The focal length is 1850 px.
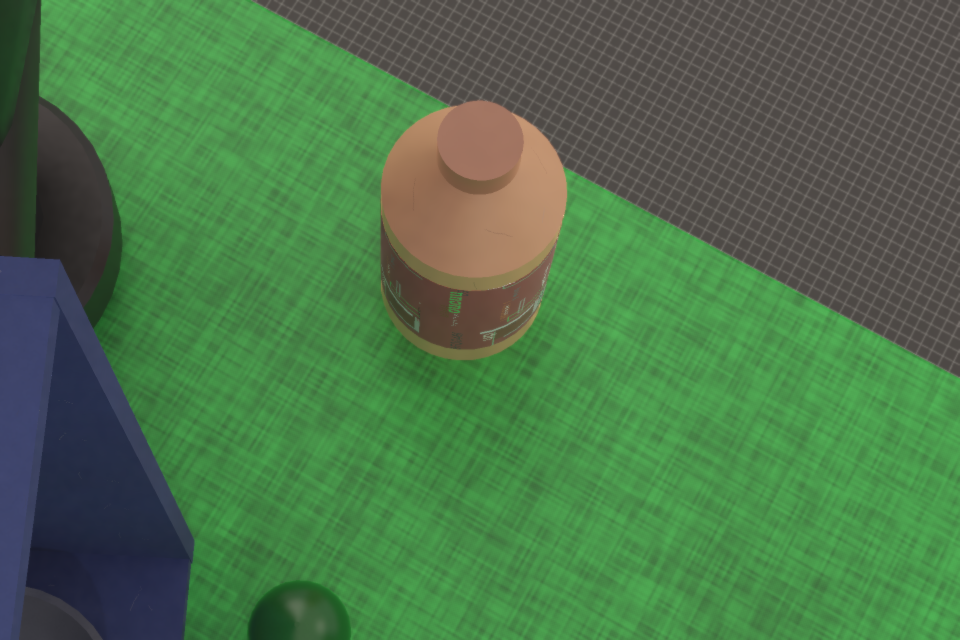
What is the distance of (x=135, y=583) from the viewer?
2.370ft

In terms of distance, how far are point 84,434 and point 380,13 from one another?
0.99m

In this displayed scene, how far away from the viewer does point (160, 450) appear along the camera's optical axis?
2.457 ft

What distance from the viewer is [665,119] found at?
1.48m

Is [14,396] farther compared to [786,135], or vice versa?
[786,135]

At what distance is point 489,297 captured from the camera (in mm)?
693

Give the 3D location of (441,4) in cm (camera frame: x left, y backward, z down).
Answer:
(3.1, -150.1, -25.6)

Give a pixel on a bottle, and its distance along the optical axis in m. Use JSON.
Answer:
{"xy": [469, 229], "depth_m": 0.657}

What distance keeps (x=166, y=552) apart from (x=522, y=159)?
0.21 m

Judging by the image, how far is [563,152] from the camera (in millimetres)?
1466

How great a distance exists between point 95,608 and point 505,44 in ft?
2.82

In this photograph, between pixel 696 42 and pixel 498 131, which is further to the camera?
pixel 696 42

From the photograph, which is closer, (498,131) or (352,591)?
(498,131)

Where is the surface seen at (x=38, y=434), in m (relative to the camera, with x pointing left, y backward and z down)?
(0.100, -0.417, 0.026)

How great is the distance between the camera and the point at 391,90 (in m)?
0.80

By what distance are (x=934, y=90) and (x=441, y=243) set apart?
36.75 inches

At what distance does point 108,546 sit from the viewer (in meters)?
0.71

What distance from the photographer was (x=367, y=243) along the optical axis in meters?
0.78
